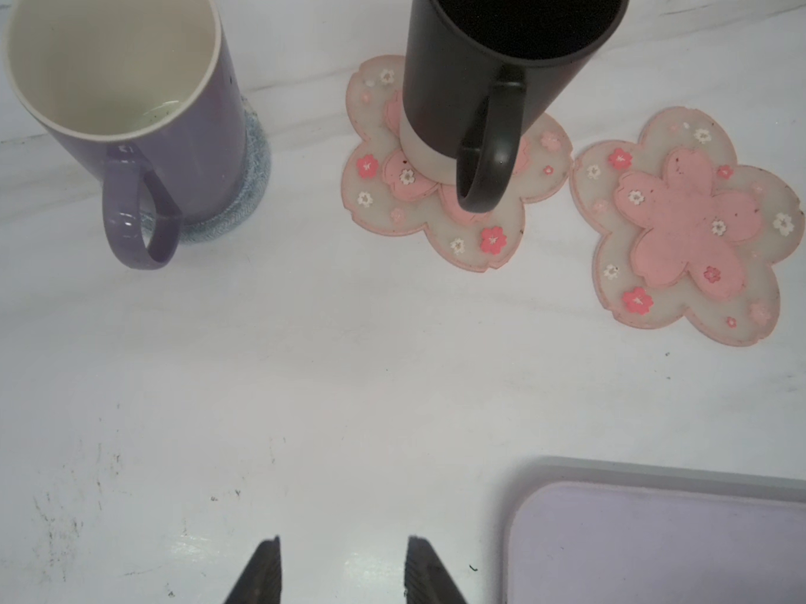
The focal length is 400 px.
Lateral shift needed to align the end effector with the black mug at (x=521, y=65)?
(A) 7 cm left
(B) 7 cm right
(B)
is the pink flower coaster at (x=698, y=219) on the gripper's right side
(A) No
(B) Yes
(B)
What's the along-axis gap between the gripper tips and the pink flower coaster at (x=698, y=219)?
(A) 39 cm
(B) 20 cm
(C) 10 cm
(D) 5 cm
(B)
From the tips of the fingers, how far forward along the approach axis is the black mug at (x=521, y=65)?
(A) 12 cm
(B) 8 cm
(A)
